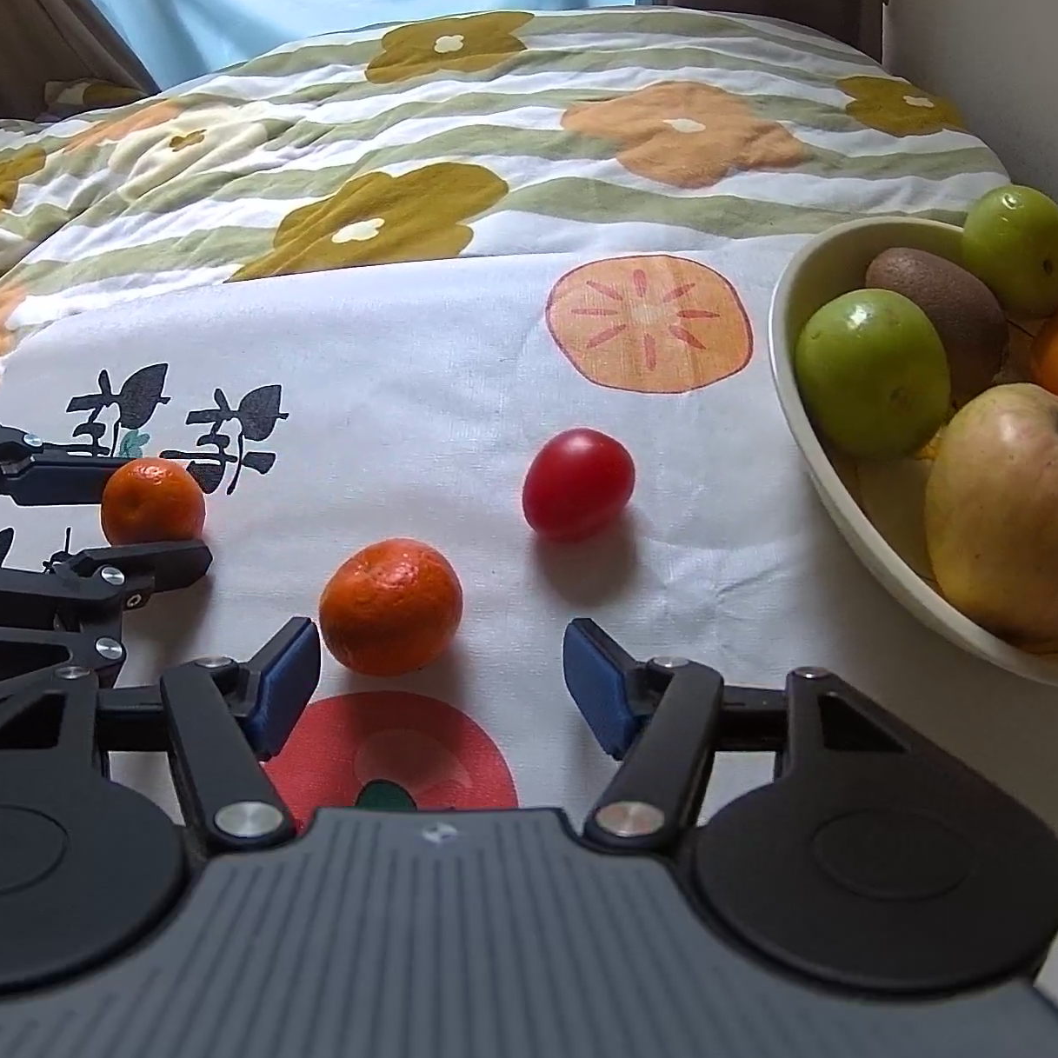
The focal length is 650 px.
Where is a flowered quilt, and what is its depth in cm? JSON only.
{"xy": [594, 129], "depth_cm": 66.5}
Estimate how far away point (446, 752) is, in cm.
16.4
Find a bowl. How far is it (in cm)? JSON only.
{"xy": [884, 487], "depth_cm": 16.7}
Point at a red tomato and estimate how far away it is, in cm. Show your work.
Position in the image: (580, 482)
Edge pixels: (544, 538), (608, 436)
Size in the image = √((608 − 544)² + (538 − 436)²) = 120 px
Physical size ≈ 3.5 cm
Depth = focal length × physical size / size in the image = 650 × 3.5 / 120 = 19.0 cm
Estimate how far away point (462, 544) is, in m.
0.20
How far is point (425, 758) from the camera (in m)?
0.16
